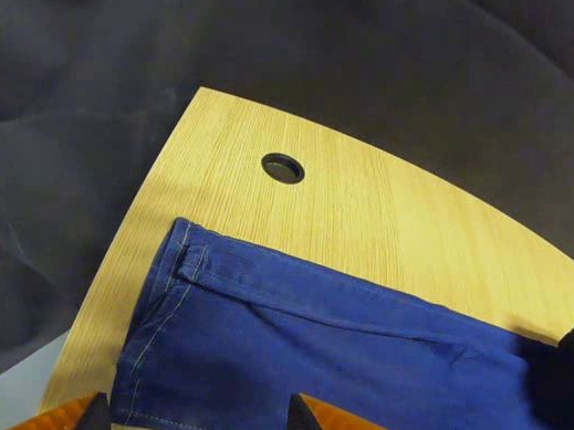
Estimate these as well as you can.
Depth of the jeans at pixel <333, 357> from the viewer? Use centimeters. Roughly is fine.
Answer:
roughly 23 centimetres
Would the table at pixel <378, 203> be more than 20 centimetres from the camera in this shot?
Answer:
yes
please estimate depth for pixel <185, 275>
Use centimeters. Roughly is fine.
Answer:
roughly 23 centimetres
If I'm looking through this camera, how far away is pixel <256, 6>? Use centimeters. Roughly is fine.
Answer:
roughly 35 centimetres
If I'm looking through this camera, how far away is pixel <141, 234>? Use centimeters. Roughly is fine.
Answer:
roughly 24 centimetres
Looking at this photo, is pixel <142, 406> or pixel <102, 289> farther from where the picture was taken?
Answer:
pixel <102, 289>
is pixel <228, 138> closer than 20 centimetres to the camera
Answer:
no
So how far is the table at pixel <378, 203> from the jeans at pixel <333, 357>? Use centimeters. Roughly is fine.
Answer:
roughly 20 centimetres
